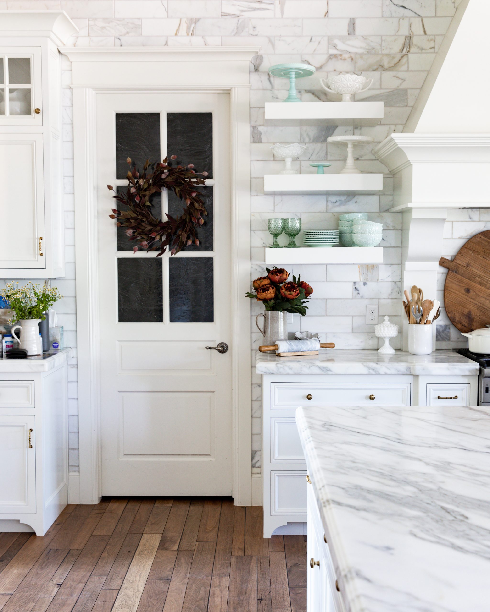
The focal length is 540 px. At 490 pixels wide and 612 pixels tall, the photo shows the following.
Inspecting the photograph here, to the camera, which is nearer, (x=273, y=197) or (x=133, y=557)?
(x=133, y=557)

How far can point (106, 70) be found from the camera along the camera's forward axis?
3039 millimetres

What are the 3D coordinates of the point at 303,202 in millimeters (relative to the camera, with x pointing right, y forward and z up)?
(337, 3098, 596)

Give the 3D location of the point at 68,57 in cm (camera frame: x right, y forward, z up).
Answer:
(-100, 304, 141)

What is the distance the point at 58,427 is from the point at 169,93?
2009 millimetres

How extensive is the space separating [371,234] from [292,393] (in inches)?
37.1

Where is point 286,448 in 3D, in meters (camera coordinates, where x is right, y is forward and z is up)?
(0.21, 2.74, -0.73)

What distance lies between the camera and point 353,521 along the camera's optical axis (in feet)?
3.17

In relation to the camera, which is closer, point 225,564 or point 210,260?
point 225,564

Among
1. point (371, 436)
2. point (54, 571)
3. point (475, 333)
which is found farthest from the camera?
point (475, 333)

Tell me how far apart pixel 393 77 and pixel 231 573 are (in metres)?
2.73

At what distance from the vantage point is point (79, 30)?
3029 millimetres

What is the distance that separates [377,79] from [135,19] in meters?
1.40

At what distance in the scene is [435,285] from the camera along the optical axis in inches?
121

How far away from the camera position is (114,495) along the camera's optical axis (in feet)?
10.7

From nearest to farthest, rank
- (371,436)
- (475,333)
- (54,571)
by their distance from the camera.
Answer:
(371,436) → (54,571) → (475,333)

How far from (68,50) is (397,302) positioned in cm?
234

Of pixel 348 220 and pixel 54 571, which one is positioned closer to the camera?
pixel 54 571

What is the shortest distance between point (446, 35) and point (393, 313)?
150cm

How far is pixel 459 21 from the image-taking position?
2.59 metres

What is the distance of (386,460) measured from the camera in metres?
1.25

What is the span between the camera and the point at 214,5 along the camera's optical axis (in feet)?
9.87

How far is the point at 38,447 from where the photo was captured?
109 inches
